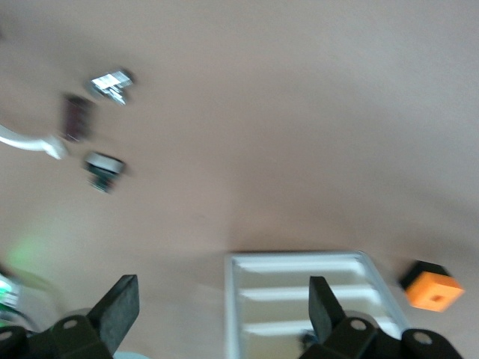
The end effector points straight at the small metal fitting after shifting seven inches left and seven inches up.
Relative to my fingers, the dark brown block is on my left.
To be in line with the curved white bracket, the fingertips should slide twelve inches left.
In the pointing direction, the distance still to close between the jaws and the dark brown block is ten inches.
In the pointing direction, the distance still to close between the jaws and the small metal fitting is ten inches.
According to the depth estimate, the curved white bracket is seventeen inches from the camera.
